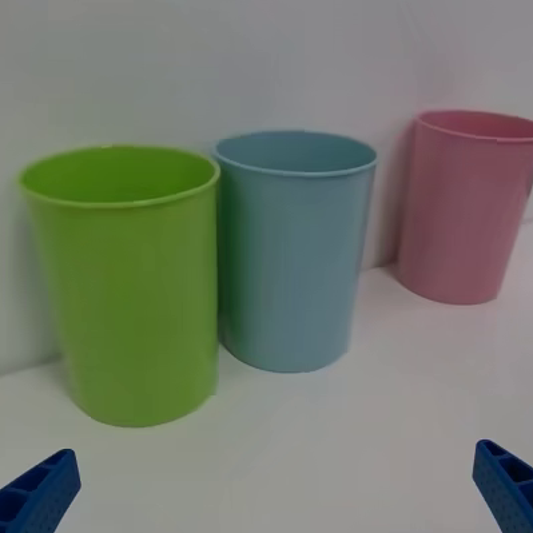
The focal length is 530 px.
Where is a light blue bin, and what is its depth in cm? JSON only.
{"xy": [290, 227], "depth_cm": 48.0}
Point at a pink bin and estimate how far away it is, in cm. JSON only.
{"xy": [469, 193], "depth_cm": 63.0}
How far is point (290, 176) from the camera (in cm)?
45.2
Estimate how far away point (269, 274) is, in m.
0.511
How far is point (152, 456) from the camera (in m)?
0.464
